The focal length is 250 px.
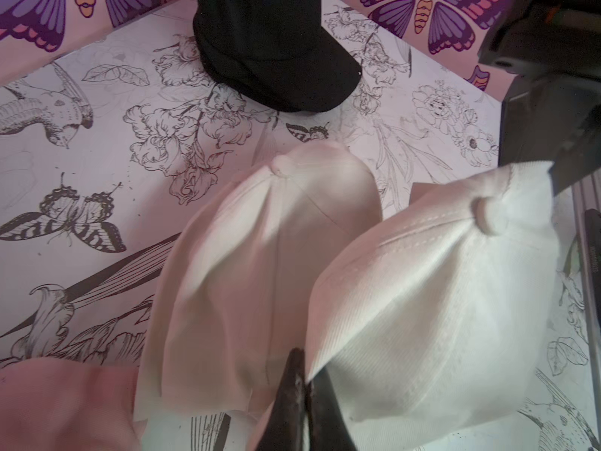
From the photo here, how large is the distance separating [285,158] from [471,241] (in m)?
0.102

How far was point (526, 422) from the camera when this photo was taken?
249mm

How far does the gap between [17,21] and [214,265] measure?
1.173ft

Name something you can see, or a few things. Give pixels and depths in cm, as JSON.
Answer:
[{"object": "black cap", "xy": [274, 55], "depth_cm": 30.2}]

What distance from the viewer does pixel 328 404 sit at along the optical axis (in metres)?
0.068

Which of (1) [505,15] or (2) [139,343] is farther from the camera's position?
(2) [139,343]

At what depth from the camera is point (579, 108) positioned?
11.0cm

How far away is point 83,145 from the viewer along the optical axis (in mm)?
257

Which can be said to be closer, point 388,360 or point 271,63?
point 388,360

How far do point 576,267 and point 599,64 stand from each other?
39.2cm

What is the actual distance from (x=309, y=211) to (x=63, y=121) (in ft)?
0.933

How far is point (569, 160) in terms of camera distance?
123 millimetres

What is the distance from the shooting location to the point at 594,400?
27.7 cm

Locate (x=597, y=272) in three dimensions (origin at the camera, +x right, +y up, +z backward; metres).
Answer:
(0.427, -0.063, -0.353)

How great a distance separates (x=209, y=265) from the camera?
5.66 inches

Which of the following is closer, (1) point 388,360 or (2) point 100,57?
(1) point 388,360

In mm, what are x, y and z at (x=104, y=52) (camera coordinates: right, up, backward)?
(-238, 197, -310)

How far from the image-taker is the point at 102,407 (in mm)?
158
